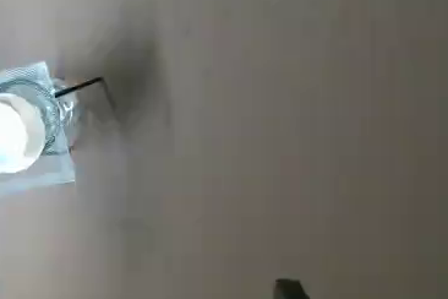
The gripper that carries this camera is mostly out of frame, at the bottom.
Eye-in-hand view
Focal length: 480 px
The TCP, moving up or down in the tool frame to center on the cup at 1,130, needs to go 0.4 centimetres up.
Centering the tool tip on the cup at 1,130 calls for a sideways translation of 15.8 centimetres left.
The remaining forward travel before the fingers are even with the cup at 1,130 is 32.9 centimetres.
